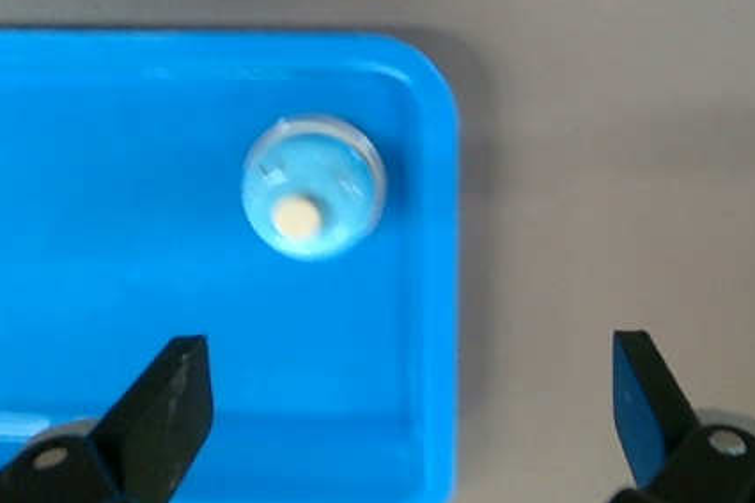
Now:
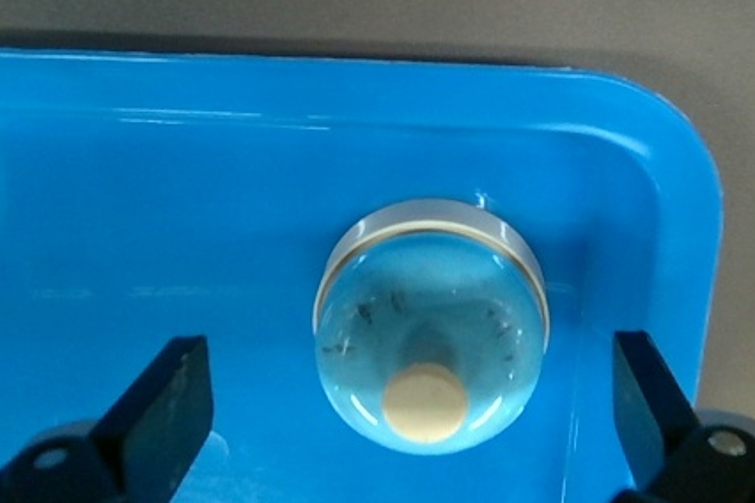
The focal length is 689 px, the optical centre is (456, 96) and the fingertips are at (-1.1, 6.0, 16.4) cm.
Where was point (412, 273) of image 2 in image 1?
[293, 153]
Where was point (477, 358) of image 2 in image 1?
[327, 197]
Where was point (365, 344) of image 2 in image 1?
[267, 190]
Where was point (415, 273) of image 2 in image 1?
[295, 153]
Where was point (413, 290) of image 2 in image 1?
[293, 161]
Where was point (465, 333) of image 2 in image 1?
[320, 183]
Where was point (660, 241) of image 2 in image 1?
[423, 136]
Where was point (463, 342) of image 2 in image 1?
[319, 188]
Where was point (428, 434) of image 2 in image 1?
[300, 236]
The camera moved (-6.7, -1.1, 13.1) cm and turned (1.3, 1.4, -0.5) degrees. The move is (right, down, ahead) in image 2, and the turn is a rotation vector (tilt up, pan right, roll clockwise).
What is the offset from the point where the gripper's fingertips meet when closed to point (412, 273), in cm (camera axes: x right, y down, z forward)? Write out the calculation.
In image 1: (293, 153)
Lens distortion: small
Corrected for the turn = (293, 153) rotated by (-1.3, -1.4, 0.5) degrees = (274, 168)
Shift in x = 274 - 412 = -138 px
Pixels from centre = 274 - 456 = -182 px
Depth = (focal length * move right - pixels from centre * move ahead) / shift = (689 * (-6.7) - (-182) * 13.1) / (-138) = (-4616.3 - (-2384.2)) / (-138) = -2232.1 / (-138) = 16.2 cm
Right of the camera = (x - centre x) * depth / focal length = (412 - 456) * 16.2 / 689 = -1.0 cm
Down from the camera = (y - centre y) * depth / focal length = (273 - 96) * 16.2 / 689 = 4.2 cm
From the fingertips = (right, down, depth) - fingertips = (-1.0, 4.2, 16.2) - (-1.1, 6.0, 16.4) = (0.1, -1.8, -0.2) cm
If I closed now, would that point be between the fingertips? maybe
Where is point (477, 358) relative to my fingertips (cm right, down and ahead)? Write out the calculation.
In image 1: (327, 197)
Lens distortion: small
Corrected for the turn = (327, 197) rotated by (-1.3, -1.4, 0.5) degrees = (308, 212)
Shift in x = 308 - 477 = -169 px
Pixels from centre = 308 - 456 = -148 px
Depth = (focal length * move right - pixels from centre * move ahead) / shift = (689 * (-6.7) - (-148) * 13.1) / (-169) = (-4616.3 - (-1938.8)) / (-169) = -2677.5 / (-169) = 15.8 cm
Right of the camera = (x - centre x) * depth / focal length = (477 - 456) * 15.8 / 689 = 0.5 cm
Down from the camera = (y - centre y) * depth / focal length = (358 - 96) * 15.8 / 689 = 6.0 cm
From the fingertips = (right, down, depth) - fingertips = (0.5, 6.0, 15.8) - (-1.1, 6.0, 16.4) = (1.6, 0.0, -0.6) cm
If I closed now, would that point be between the fingertips? yes
